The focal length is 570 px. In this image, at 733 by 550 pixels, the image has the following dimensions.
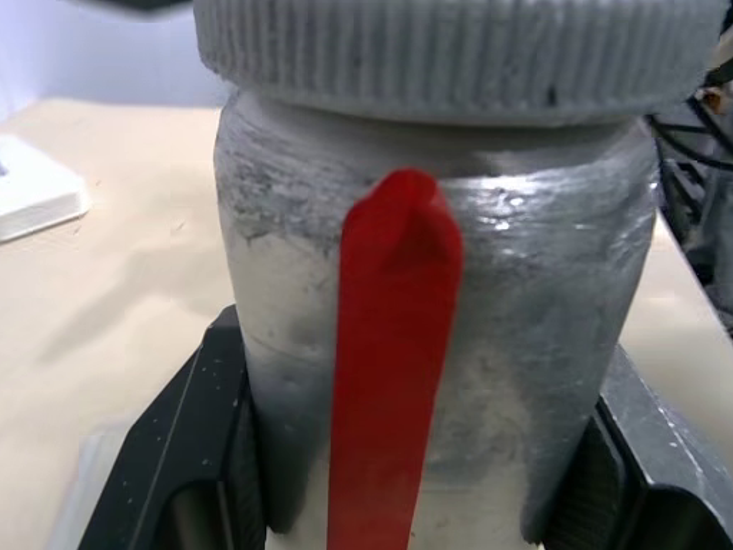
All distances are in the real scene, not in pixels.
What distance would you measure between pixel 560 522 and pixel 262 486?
0.038 m

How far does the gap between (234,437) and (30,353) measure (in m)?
0.316

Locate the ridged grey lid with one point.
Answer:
[461, 25]

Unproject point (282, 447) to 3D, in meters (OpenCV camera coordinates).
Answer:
(-0.010, 0.020, 0.065)

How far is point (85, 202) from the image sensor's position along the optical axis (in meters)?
0.457

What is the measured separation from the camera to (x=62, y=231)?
44.2 centimetres

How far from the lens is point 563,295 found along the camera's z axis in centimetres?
5.5

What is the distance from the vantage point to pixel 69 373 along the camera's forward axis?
11.95 inches

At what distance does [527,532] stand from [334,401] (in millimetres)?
33

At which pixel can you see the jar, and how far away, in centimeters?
[526,320], 5.4 centimeters

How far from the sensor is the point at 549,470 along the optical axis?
64 mm

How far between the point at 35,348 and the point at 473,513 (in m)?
0.332

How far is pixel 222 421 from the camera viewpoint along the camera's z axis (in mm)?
62

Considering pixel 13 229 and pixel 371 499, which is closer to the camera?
pixel 371 499

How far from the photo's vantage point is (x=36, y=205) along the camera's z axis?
16.63 inches

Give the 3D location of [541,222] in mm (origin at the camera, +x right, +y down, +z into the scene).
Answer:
(16, -5, 54)

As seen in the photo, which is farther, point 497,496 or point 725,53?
point 725,53

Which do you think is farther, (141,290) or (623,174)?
(141,290)

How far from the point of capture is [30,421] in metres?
0.273
